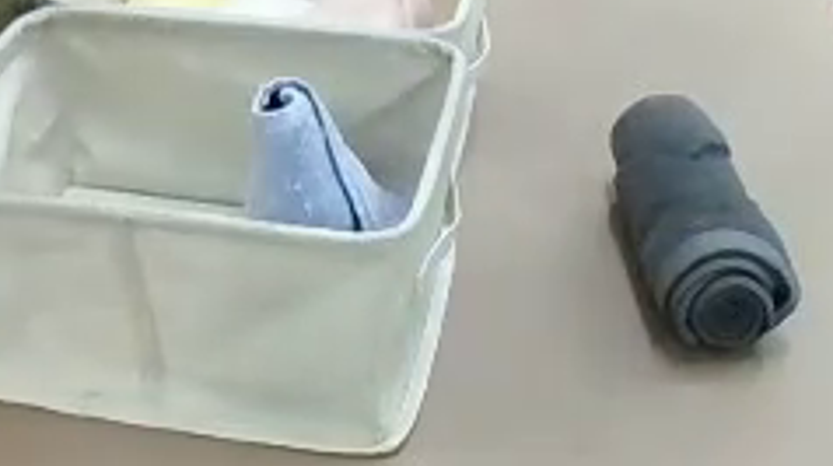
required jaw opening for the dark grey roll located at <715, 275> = 8.1 cm
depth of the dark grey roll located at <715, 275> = 70.1 cm
